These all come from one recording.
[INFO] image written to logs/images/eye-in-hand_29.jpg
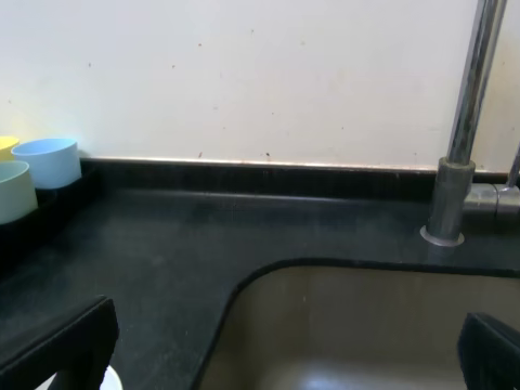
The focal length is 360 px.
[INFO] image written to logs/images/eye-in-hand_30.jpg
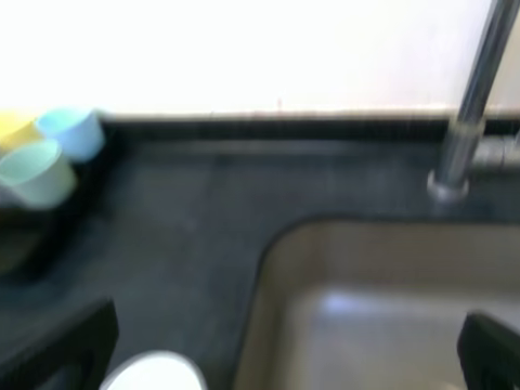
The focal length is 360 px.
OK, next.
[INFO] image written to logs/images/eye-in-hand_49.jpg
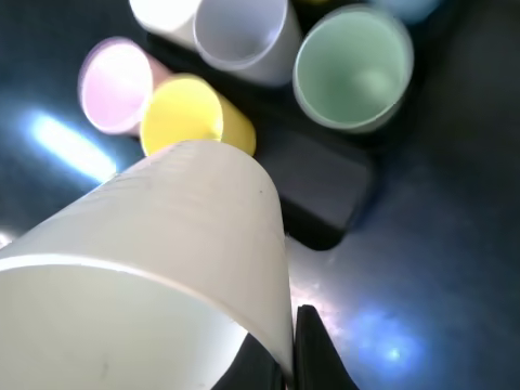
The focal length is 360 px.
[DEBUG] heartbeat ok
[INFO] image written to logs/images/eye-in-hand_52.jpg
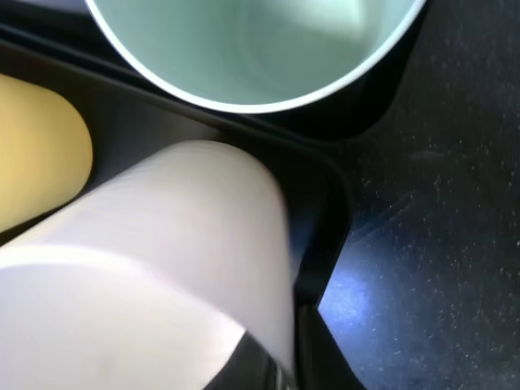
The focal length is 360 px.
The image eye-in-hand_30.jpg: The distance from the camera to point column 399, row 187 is 0.435 m.
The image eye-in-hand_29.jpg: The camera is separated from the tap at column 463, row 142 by 0.344 m.
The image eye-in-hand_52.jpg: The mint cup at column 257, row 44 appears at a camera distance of 0.148 m.
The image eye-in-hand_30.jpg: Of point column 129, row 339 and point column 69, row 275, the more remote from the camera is point column 69, row 275.
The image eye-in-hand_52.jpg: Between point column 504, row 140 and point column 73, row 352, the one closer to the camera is point column 73, row 352.
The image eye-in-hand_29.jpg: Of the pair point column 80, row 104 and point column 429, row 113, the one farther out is point column 80, row 104.
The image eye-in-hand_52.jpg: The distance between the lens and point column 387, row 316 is 0.156 m.
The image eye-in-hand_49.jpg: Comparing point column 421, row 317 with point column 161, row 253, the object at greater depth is point column 421, row 317.
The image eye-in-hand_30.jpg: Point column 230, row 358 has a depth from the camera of 0.334 m.
